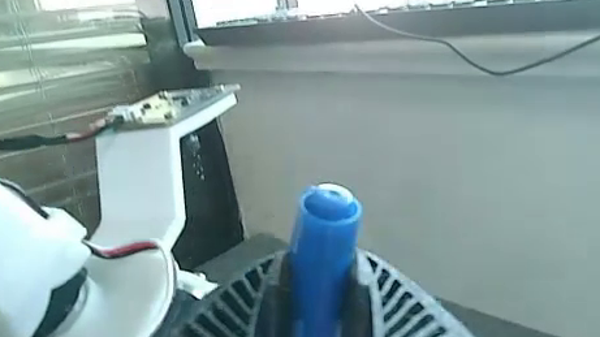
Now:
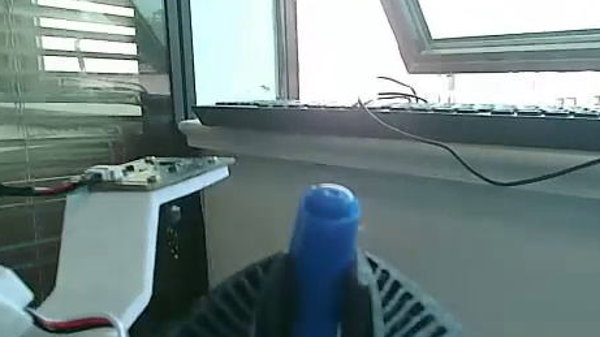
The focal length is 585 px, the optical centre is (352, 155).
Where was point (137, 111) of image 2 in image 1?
[140, 39]
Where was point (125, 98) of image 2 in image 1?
[127, 27]
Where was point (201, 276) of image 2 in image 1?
[228, 192]
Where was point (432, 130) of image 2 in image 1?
[431, 27]
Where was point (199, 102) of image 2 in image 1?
[200, 23]
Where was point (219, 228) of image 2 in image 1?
[238, 143]
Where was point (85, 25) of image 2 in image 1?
out of view
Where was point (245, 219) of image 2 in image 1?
[261, 132]
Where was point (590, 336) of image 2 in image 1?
[597, 206]
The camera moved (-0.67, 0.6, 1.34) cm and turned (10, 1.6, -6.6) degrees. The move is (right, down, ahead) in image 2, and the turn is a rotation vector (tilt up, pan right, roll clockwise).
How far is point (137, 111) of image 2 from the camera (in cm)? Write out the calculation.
Match in image 1: (140, 39)
Lens distortion: small
Without the rotation = (140, 39) rotated by (-10, -1.6, 6.6) degrees = (135, 118)
Parallax in y = 118 − 111 = 7 px, too small to triangulate
Estimated depth ≈ 60.7 cm
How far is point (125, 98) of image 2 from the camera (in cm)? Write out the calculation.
Match in image 1: (127, 27)
Lens distortion: small
Without the rotation = (127, 27) rotated by (-10, -1.6, 6.6) degrees = (124, 105)
Parallax in y = 105 − 98 = 7 px, too small to triangulate
Estimated depth ≈ 60.0 cm
